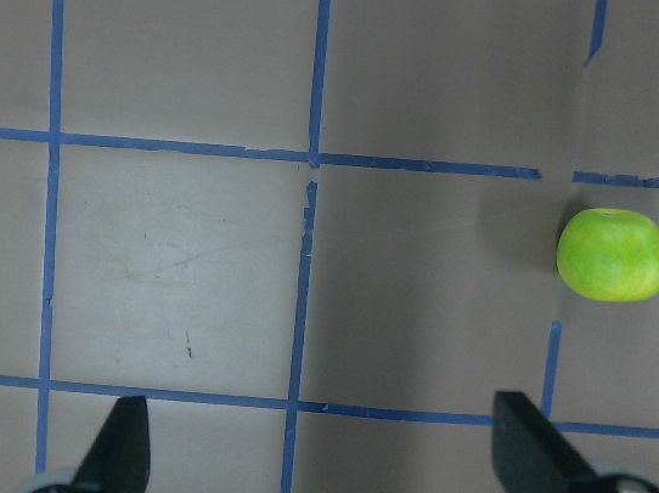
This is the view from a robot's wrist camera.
[request] How far should you strafe to line up with the green apple?
[reply] Estimate: 25.7 cm right.
[request] What forward advance puts the fingertips level with the green apple?
[reply] 29.9 cm from the fingertips.
